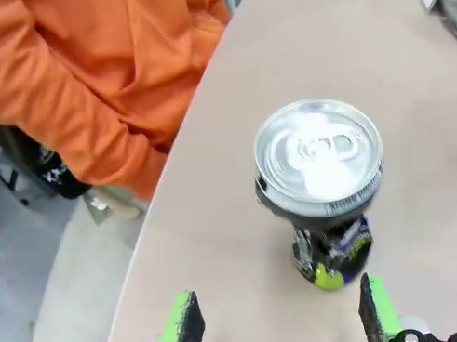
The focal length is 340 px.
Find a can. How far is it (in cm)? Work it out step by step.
Position in the image: (318, 146)
Edges: (257, 194), (373, 194)
Span in the image = 373 − 257 = 116 px
Actual span ≈ 4.8 cm
Distance = focal length × actual span ÷ span in the image = 340 × 4.8 ÷ 116 = 14.1 cm
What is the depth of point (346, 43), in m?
0.363
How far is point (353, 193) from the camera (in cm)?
12.8
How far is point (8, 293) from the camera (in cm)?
127.8
